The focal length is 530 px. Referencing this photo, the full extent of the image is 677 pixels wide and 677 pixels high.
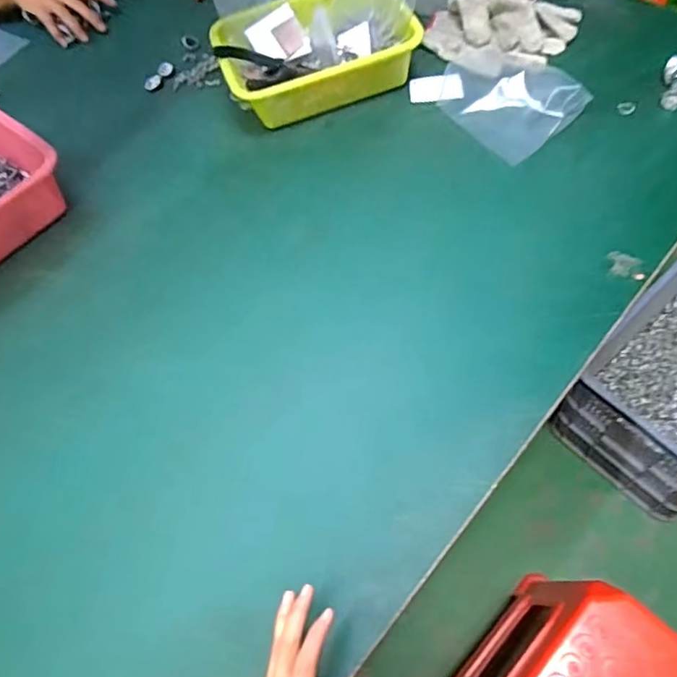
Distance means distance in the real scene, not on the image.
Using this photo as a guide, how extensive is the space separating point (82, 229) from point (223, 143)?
0.221 meters

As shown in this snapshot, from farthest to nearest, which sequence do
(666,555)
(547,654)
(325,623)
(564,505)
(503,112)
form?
1. (564,505)
2. (666,555)
3. (503,112)
4. (547,654)
5. (325,623)

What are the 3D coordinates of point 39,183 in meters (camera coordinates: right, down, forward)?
(-0.355, -0.180, 0.713)

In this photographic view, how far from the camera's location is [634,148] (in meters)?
0.674

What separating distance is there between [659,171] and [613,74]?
0.195 metres

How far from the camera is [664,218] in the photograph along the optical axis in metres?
0.602

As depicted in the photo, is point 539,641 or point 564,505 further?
point 564,505

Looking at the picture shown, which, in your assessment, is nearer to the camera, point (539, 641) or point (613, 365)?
point (539, 641)

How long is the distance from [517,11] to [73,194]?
27.04 inches

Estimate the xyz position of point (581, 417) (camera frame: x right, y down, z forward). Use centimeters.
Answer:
(52.7, 17.4, 107.7)

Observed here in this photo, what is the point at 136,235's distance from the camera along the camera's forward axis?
72.1 cm

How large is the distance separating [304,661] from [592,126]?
2.349 feet

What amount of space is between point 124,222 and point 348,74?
14.15 inches

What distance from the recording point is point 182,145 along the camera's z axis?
80.0 centimetres

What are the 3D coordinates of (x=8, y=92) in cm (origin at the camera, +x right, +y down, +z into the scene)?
(-49.6, -36.6, 92.4)

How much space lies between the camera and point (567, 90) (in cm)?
71.4

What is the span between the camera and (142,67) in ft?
3.022

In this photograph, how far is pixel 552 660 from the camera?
58.3 cm

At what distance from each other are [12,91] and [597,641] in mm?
1152

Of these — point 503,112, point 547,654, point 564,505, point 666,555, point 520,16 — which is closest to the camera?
point 547,654

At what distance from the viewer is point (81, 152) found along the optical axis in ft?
2.746

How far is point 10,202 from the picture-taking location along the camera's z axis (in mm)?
693

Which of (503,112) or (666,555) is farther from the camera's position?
(666,555)
